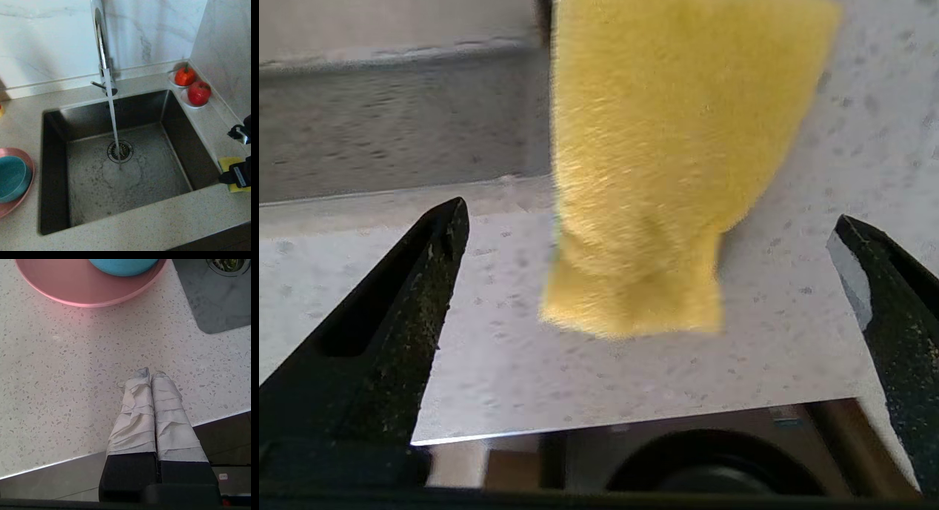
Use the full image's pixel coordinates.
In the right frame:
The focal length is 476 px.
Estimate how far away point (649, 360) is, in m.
0.167
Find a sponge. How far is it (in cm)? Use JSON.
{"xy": [667, 160], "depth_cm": 11.2}
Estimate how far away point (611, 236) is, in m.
0.120
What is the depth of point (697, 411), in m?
0.181
